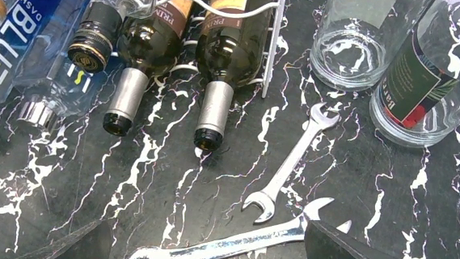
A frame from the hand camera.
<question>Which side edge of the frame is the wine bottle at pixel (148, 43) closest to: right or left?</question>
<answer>left</answer>
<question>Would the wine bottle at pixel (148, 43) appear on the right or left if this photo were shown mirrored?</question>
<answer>right</answer>
